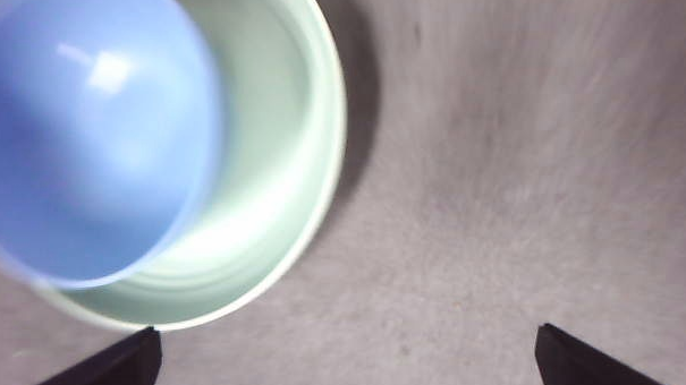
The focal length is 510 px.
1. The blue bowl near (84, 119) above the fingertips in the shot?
yes
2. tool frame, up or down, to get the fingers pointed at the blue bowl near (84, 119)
up
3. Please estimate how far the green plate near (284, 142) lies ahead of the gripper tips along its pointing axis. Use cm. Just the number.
15.4
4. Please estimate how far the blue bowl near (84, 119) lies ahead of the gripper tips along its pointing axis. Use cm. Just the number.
17.0
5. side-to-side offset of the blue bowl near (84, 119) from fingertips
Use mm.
left by 141
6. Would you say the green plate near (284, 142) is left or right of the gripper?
left
